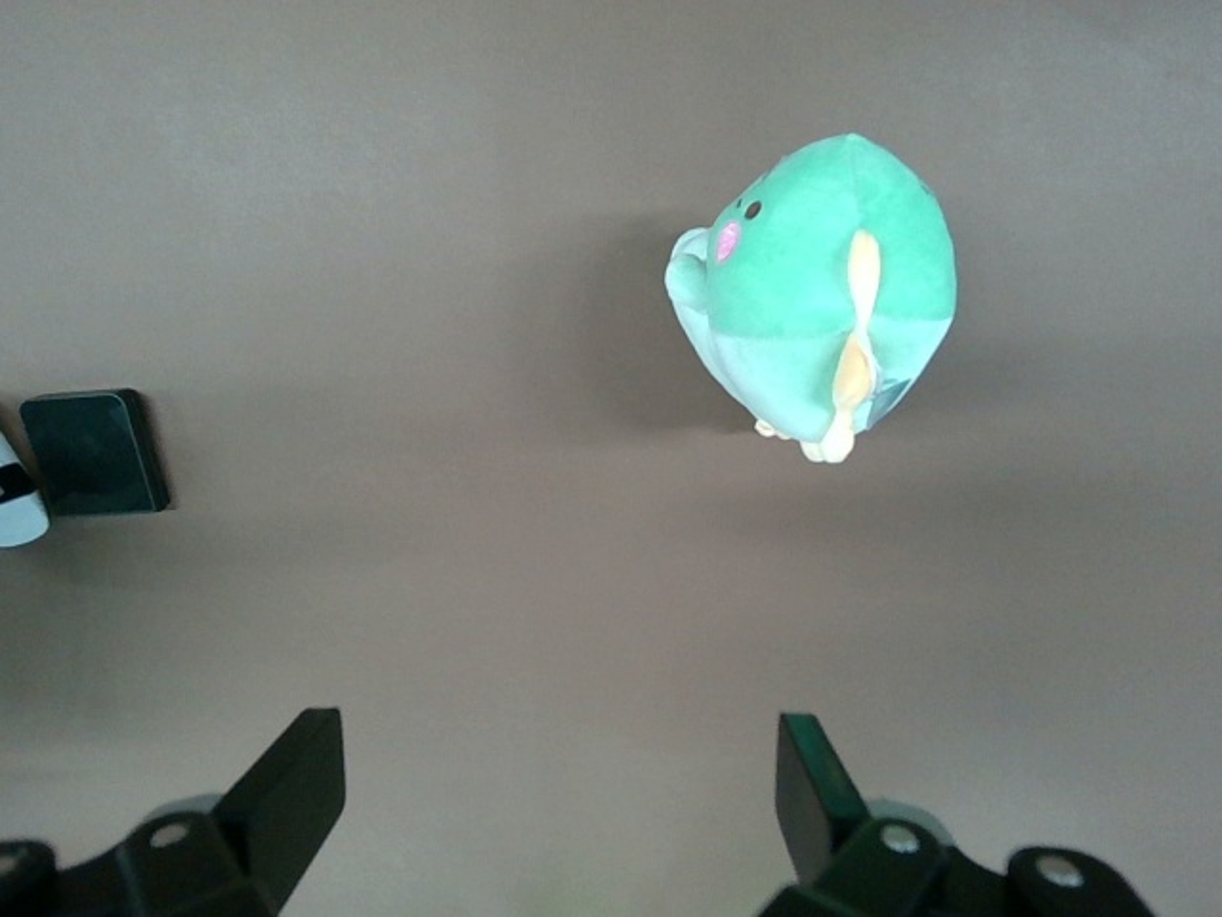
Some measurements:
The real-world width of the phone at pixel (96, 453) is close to 0.08 metres.
